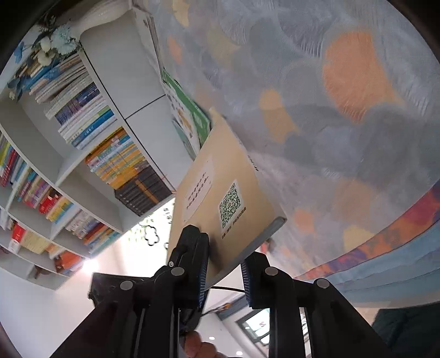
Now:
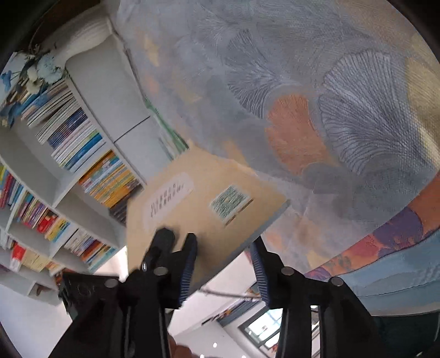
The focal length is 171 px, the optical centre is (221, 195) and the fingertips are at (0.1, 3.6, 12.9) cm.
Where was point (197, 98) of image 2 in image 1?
[235, 48]
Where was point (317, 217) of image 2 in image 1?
[373, 177]
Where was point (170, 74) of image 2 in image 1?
[202, 29]
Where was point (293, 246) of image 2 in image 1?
[329, 222]
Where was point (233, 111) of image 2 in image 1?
[282, 54]
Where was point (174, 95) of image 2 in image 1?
[203, 54]
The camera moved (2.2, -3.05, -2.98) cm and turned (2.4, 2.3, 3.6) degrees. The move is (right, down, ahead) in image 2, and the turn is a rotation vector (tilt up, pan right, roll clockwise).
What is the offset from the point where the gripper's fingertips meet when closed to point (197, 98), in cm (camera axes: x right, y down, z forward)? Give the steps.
In image 1: (235, 48)
Lens distortion: too large to triangulate
Depth ≈ 14.0 cm
Right of the camera ≈ -2.2 cm
Down from the camera ≈ -9.1 cm
Offset = (right, down, depth) − fingertips = (-2.2, -9.1, 14.0) − (0.1, 3.6, 12.9) = (-2.3, -12.7, 1.1) cm
Between the fingers? no
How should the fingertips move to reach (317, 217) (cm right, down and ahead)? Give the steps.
In image 1: (373, 177)
Lens distortion: too large to triangulate
Depth ≈ 11.1 cm
Right of the camera ≈ 7.1 cm
Down from the camera ≈ 1.6 cm
Offset = (right, down, depth) − fingertips = (7.1, 1.6, 11.1) − (0.1, 3.6, 12.9) = (7.0, -2.0, -1.8) cm
Between the fingers? no
